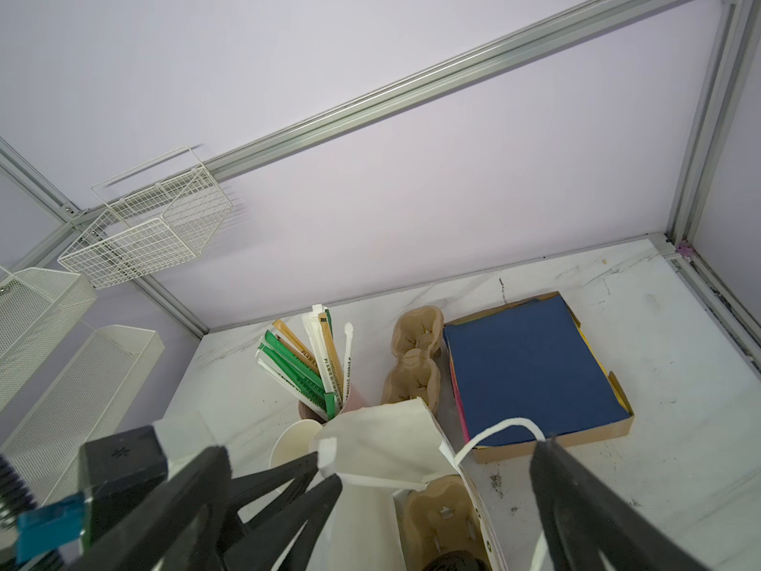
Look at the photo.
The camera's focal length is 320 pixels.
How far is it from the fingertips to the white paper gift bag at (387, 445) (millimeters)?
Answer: 243 millimeters
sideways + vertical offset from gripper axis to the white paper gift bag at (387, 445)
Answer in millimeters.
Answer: right 9 millimeters, then down 190 millimeters
